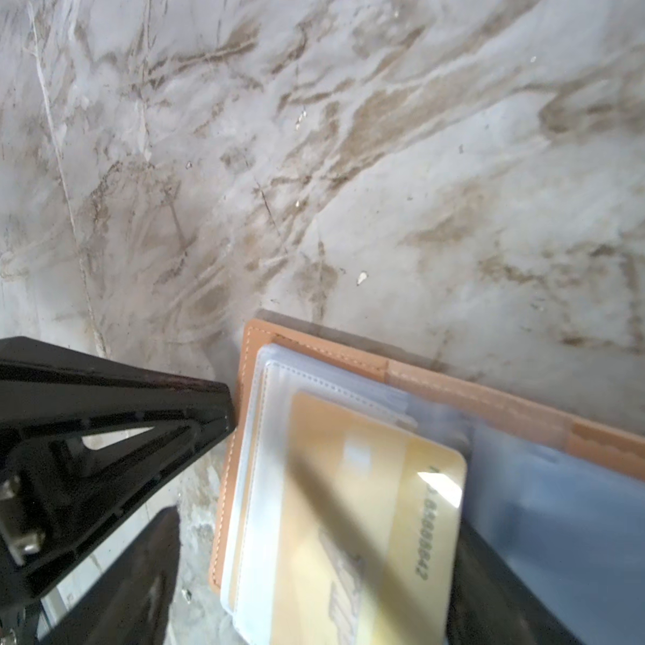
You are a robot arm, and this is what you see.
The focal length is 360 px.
Straight-line range from the fingertips to the gold card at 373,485: 2.1 cm.
The scene depth at the tan cover at 531,420 is 8.5 cm.
To be in line with the tan cover at 531,420, the fingertips should slide 5.3 cm right.
